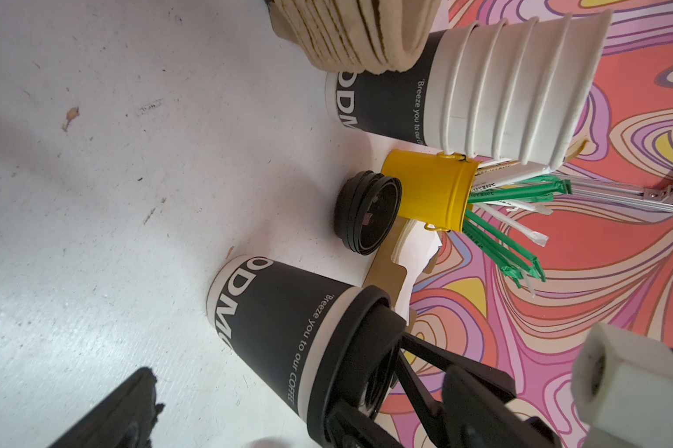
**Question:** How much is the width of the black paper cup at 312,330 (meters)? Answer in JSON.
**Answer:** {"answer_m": 0.077}

